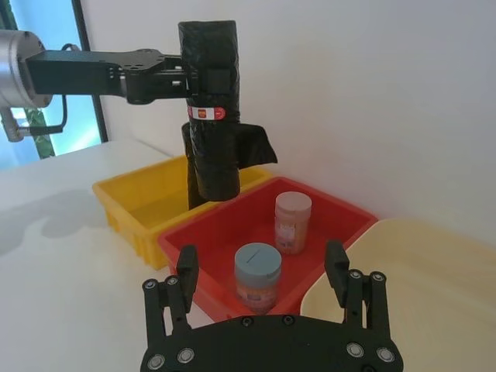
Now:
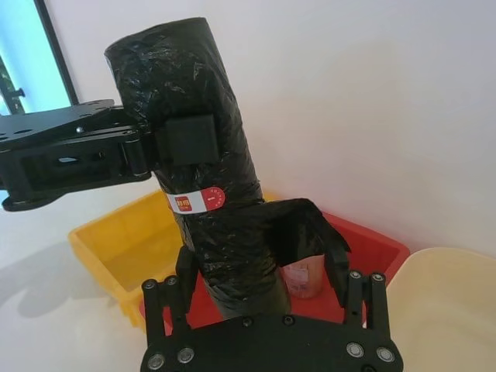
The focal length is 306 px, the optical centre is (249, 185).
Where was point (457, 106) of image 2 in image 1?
[422, 104]
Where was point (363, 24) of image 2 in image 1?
[357, 33]
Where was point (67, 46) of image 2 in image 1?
[91, 26]
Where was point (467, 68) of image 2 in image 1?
[430, 75]
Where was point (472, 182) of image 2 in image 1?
[429, 166]
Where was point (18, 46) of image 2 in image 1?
[39, 21]
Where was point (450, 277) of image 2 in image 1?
[407, 244]
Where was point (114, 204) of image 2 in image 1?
[125, 171]
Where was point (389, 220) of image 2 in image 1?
[364, 197]
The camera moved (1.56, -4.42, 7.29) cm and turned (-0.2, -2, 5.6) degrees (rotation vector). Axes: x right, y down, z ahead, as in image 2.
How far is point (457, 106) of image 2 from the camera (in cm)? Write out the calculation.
In image 1: (422, 104)
Lens distortion: small
Without the rotation = (422, 104) rotated by (0.2, 2, -5.6) degrees = (427, 84)
Shift in x = 427 − 457 = -30 px
Pixels from centre = 427 − 249 = 178 px
Depth = (focal length × move right − pixels from centre × move ahead) / shift = (306 × 1.56 − 178 × 7.29) / (-30) = (477.36 − 1297.62) / (-30) = -820.26 / (-30) = 27.3 cm
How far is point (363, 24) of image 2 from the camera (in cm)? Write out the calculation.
In image 1: (357, 33)
Lens distortion: small
Without the rotation = (357, 33) rotated by (0.2, 2, -5.6) degrees = (354, 19)
Shift in x = 354 − 363 = -9 px, too small to triangulate
Estimated depth ≈ 29.0 cm
